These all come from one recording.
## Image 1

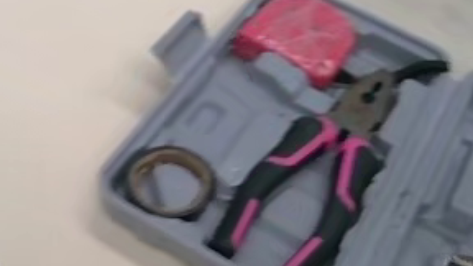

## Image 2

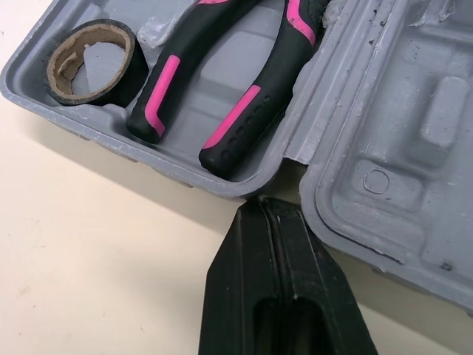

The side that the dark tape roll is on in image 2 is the left.
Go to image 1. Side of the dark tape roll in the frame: left.
